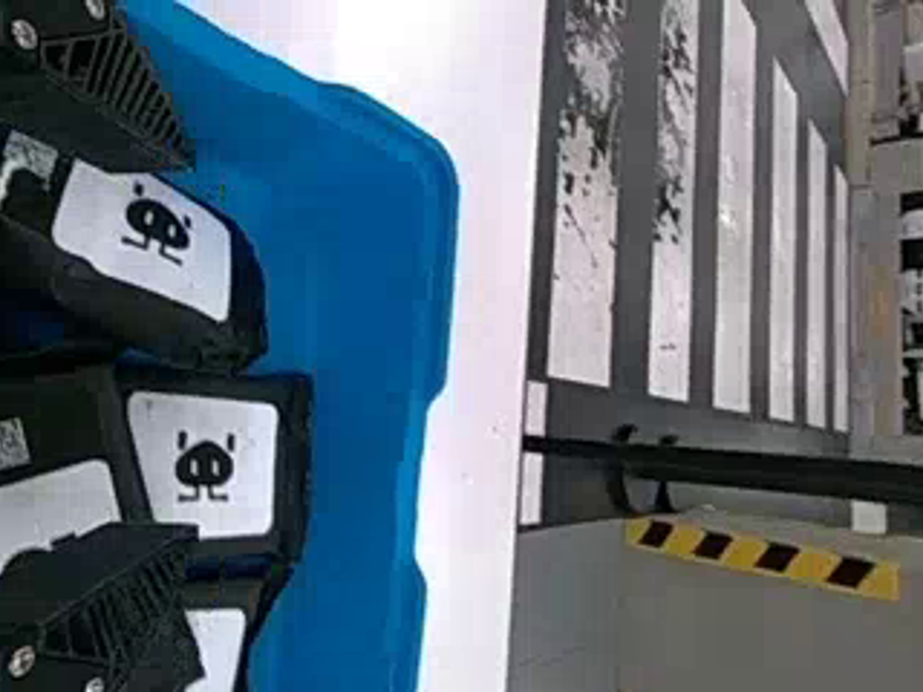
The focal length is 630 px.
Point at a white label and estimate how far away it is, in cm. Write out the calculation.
Location: (154, 240)
Endpoints: (64, 199), (230, 266)
Size in pixels = sqrt((230 - 64)**2 + (266 - 199)**2) = 179 px
True size ~ 6.3 cm
Distance = focal length * true size / size in pixels = 630 * 6.3 / 179 = 22.2 cm
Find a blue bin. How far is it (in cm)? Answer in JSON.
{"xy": [318, 168], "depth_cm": 29.8}
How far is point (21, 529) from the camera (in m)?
0.194
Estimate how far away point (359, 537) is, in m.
0.292
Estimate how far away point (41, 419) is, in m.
0.198
